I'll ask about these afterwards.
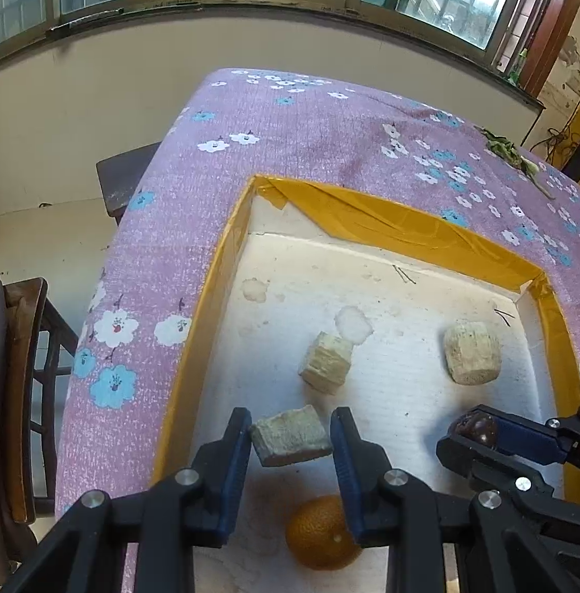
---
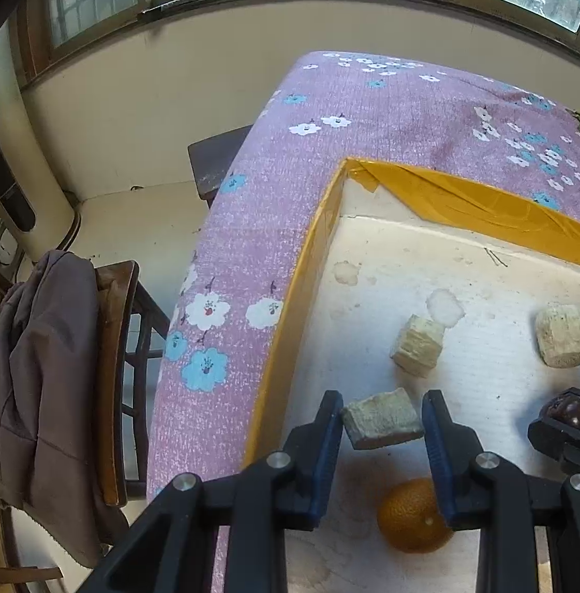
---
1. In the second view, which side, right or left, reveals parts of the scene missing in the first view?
left
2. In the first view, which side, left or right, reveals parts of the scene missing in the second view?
right
